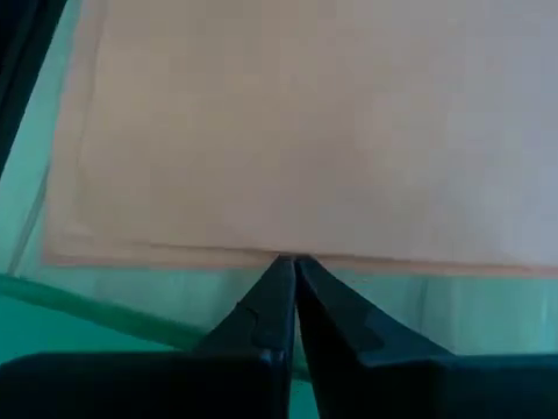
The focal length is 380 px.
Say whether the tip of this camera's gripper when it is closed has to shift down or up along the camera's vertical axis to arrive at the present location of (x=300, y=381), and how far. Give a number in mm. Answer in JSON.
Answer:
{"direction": "down", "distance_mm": 29}

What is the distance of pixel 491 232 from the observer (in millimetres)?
111

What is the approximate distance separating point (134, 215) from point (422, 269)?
0.299ft

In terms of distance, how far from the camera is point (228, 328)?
0.065 metres

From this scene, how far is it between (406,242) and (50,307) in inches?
4.50

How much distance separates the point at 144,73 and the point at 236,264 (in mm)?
77

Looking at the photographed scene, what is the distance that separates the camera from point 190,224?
120mm

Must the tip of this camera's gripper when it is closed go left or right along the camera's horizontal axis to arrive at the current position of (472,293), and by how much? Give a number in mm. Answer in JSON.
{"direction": "right", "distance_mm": 49}

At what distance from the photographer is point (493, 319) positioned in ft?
0.345

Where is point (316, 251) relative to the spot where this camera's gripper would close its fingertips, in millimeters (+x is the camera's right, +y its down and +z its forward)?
(6, -6, 5)

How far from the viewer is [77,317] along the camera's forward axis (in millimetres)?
117

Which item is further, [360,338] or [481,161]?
[481,161]

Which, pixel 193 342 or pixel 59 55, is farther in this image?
pixel 59 55

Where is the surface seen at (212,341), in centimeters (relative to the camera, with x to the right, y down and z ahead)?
(-1.1, 2.1, 6.0)

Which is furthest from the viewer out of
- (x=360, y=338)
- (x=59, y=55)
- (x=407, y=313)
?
(x=59, y=55)

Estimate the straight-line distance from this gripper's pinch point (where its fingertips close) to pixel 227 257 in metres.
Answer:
0.023

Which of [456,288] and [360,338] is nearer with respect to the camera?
[360,338]

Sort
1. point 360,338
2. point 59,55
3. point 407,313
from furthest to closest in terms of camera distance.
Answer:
1. point 59,55
2. point 407,313
3. point 360,338

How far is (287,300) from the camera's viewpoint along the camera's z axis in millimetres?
77

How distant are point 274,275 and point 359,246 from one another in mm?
34

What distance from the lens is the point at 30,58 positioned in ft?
0.473

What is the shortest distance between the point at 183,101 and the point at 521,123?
0.355 ft

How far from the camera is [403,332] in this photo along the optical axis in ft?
0.217

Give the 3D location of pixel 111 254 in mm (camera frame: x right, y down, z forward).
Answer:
(-55, 15, 120)

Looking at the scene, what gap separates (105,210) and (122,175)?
1.3 cm

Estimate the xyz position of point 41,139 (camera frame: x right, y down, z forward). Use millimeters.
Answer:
(-89, -26, 136)

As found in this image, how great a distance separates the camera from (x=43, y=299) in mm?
119
